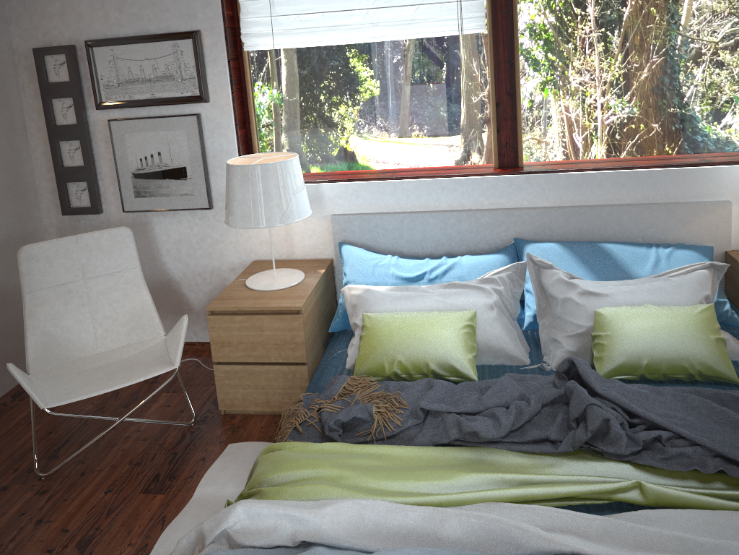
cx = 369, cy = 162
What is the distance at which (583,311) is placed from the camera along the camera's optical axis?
96.3 inches

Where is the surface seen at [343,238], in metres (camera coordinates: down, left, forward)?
(0.38, 0.13, 3.19)

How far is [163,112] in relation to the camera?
3.26 m

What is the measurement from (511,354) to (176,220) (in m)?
1.88

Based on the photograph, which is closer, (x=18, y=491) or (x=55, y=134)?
(x=18, y=491)

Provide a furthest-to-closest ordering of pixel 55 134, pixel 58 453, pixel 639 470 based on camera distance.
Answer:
1. pixel 55 134
2. pixel 58 453
3. pixel 639 470

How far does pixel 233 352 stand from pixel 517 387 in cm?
129

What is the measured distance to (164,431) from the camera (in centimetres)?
272

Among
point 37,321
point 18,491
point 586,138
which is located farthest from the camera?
point 586,138

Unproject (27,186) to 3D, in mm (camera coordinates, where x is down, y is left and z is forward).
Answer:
(124, 1840, 3390)

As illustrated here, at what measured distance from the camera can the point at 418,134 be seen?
3214mm

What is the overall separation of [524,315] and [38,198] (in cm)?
264

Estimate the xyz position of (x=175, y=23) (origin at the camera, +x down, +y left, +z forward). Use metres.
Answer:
(-0.70, 0.97, 3.17)

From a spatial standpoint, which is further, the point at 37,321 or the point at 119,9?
the point at 119,9

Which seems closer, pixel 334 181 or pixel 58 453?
pixel 58 453

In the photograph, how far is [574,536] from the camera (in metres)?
1.53

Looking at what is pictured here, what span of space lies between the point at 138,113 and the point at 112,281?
0.87m

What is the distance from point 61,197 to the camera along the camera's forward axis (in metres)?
3.40

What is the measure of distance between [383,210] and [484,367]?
3.23 ft

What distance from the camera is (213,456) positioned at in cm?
252

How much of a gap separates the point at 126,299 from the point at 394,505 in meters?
1.86

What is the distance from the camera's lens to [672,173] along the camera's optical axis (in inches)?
115

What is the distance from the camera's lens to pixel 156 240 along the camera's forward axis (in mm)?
3403
